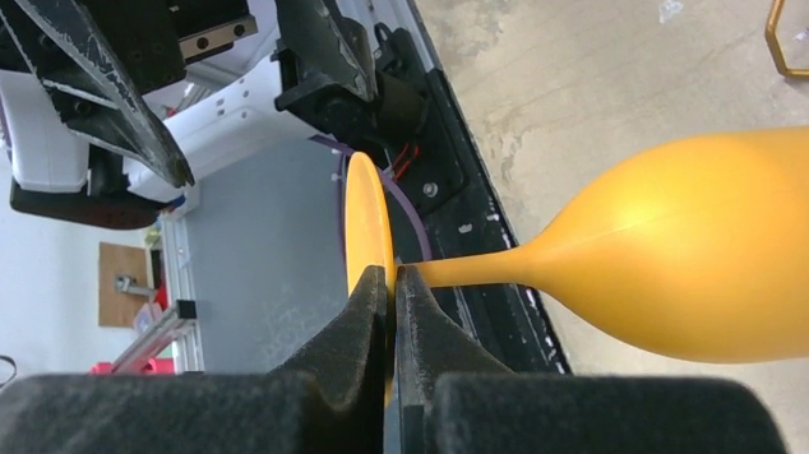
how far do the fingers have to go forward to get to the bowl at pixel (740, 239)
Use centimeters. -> 0.8
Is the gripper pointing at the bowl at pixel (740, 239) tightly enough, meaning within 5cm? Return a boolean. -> False
